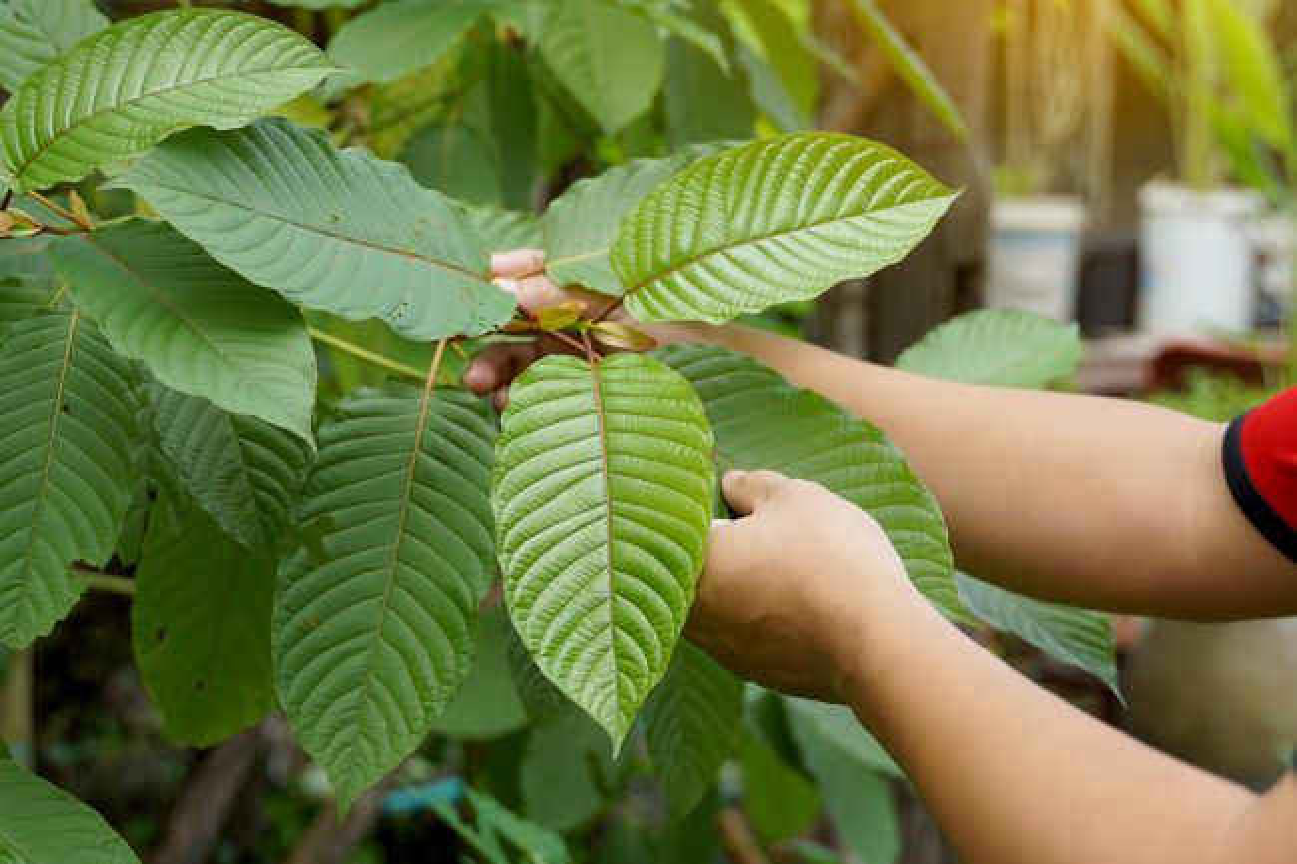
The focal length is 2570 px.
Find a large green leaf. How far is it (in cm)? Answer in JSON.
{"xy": [386, 579], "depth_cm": 105.0}
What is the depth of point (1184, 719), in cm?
230.4
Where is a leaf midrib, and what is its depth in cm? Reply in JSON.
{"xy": [769, 238], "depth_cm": 105.6}
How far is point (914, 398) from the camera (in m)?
1.263
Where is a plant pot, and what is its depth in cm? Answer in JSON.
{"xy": [1198, 258], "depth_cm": 375.6}
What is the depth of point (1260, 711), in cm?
222.2
